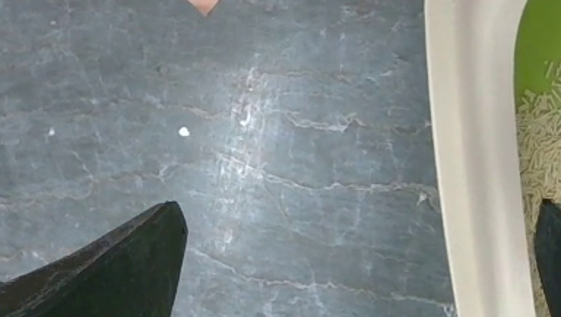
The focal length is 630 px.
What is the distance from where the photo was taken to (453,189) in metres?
0.284

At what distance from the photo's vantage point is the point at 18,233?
0.481m

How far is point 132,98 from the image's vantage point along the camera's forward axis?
426 mm

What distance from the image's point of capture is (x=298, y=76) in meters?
0.385

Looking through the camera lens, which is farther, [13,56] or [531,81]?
[13,56]

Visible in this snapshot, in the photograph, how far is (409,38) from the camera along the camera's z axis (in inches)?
14.08

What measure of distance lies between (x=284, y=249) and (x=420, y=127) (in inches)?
4.74

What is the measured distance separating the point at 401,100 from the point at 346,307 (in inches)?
5.53

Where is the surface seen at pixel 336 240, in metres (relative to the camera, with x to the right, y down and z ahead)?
(0.037, 0.052, 0.400)

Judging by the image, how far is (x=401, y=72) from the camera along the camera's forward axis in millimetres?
364

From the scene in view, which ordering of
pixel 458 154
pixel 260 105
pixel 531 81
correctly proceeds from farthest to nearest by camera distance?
pixel 260 105
pixel 531 81
pixel 458 154

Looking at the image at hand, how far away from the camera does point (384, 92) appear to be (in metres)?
0.369

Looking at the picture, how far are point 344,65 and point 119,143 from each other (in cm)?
16.4

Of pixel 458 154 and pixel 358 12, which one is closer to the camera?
pixel 458 154

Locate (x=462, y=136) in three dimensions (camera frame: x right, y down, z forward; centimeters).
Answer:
(8.1, -1.0, 27.1)

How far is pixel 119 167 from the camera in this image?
17.36 inches

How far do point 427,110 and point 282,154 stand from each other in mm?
95
